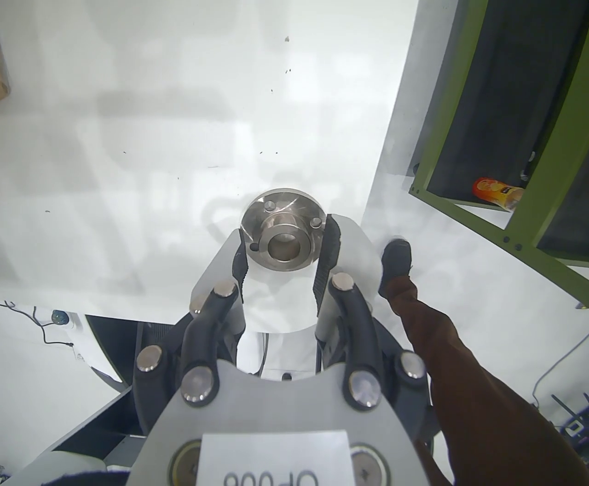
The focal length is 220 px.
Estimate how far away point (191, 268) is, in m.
0.161
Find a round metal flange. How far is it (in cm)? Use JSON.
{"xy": [280, 210], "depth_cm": 12.9}
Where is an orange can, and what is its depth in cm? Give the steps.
Pixel: (497, 193)
Edge pixels: (491, 203), (501, 182)
Size in pixels = √((501 − 491)² + (203 − 182)²) = 23 px
Real size ≈ 6.2 cm
Distance = focal length × real size / size in pixels = 220 × 6.2 / 23 = 59.3 cm
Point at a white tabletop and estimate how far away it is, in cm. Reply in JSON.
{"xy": [139, 137], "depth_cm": 12.2}
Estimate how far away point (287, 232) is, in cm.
12.2
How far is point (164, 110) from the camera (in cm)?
11.6
